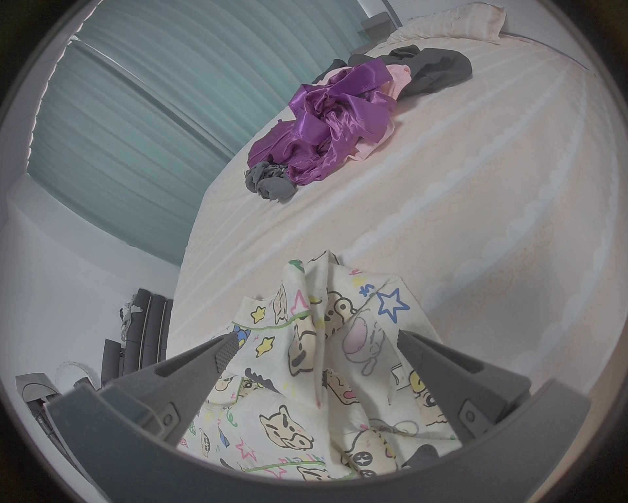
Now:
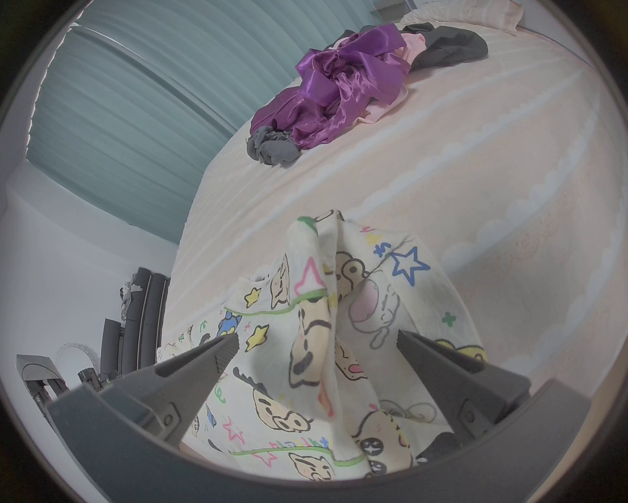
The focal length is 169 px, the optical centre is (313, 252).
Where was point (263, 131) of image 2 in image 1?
[260, 167]
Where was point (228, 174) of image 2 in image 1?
[227, 202]
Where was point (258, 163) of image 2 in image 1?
[257, 196]
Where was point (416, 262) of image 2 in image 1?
[398, 302]
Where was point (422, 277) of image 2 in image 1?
[403, 316]
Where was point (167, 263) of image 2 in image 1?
[168, 285]
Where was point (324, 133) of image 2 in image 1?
[317, 170]
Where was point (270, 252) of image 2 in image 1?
[272, 288]
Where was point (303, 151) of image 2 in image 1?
[299, 187]
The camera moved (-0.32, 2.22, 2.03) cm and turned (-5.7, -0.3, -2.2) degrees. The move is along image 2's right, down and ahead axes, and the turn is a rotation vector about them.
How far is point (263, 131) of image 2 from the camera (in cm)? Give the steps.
Match in image 1: (260, 167)
Lens distortion: too large to triangulate
Depth by eye ≈ 24.8 cm
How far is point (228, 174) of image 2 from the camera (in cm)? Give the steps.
Match in image 1: (227, 202)
Lens distortion: too large to triangulate
Depth by eye ≈ 48.7 cm
